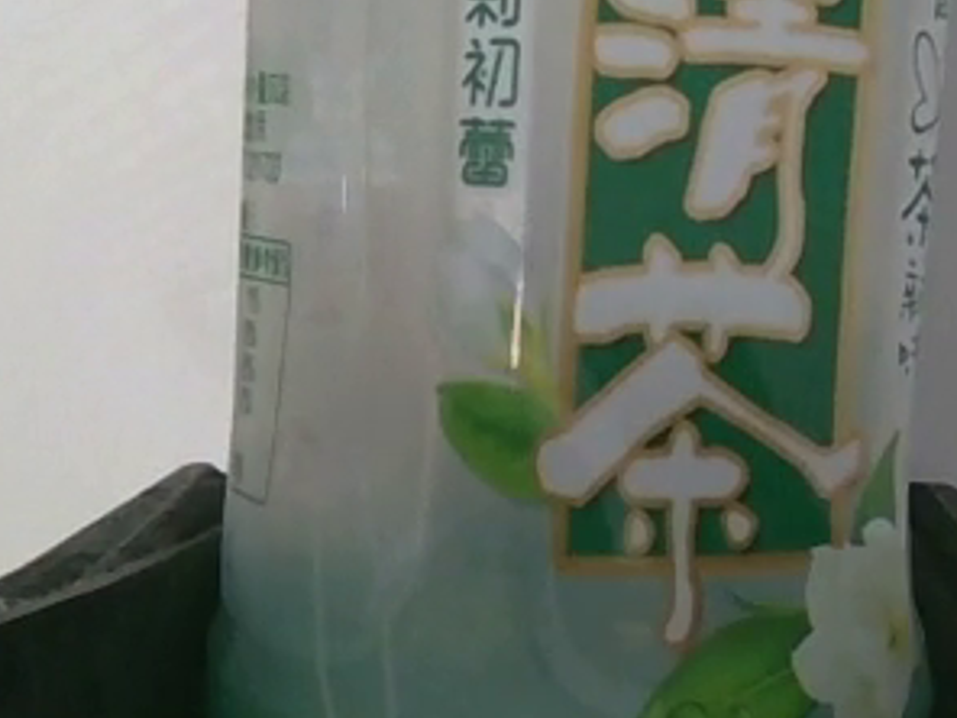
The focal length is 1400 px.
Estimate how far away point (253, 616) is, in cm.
10.4
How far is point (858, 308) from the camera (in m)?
0.097
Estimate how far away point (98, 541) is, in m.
0.119
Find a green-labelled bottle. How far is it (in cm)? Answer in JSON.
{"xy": [586, 218], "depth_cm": 9.3}
